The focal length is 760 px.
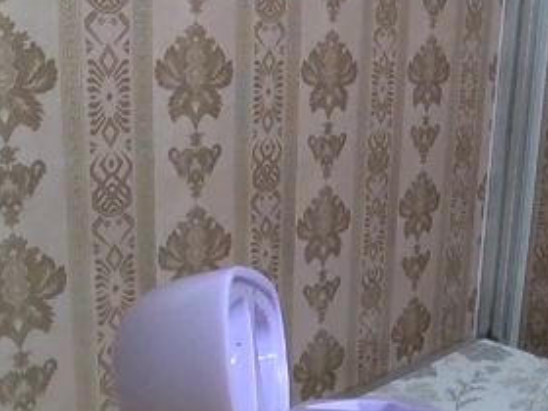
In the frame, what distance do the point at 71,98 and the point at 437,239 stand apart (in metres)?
0.448

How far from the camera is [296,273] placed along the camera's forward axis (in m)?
0.674

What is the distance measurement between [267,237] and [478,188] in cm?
31.9

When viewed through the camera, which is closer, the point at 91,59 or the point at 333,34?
the point at 91,59

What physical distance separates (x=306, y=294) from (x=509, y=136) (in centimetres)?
32.4

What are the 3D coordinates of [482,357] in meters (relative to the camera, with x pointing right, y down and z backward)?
(0.223, 0.162, -0.793)

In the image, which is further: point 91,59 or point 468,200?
point 468,200

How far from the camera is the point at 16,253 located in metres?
0.499

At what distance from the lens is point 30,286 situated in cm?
50.9

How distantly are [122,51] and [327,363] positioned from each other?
357mm

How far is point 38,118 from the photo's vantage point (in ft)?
1.621

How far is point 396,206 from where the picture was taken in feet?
2.475

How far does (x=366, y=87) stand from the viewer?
0.693m

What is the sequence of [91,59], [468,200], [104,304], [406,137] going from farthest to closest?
[468,200] → [406,137] → [104,304] → [91,59]

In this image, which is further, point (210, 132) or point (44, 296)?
point (210, 132)

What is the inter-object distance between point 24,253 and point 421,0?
0.435m

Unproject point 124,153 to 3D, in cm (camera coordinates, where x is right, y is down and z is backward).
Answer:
(-10.2, -3.5, -53.9)

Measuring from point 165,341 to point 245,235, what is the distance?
54.6 cm

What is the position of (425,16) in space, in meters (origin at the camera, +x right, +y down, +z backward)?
(0.147, -0.182, -0.732)

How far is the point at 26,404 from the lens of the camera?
20.50 inches

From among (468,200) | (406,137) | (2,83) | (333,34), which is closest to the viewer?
(2,83)

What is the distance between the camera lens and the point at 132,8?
52.3 cm

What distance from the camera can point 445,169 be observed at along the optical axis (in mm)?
799
